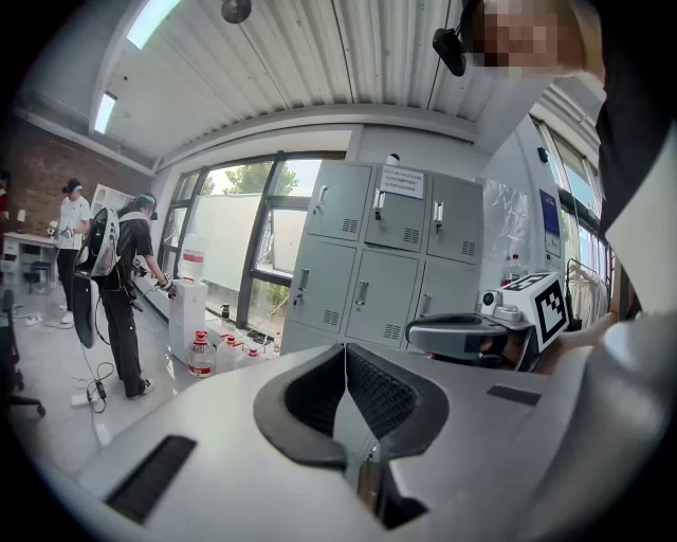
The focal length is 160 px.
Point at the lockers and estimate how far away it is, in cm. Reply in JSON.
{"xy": [369, 264], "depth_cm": 73.4}
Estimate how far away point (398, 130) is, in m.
1.21
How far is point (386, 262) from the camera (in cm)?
72.0
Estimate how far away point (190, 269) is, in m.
1.21
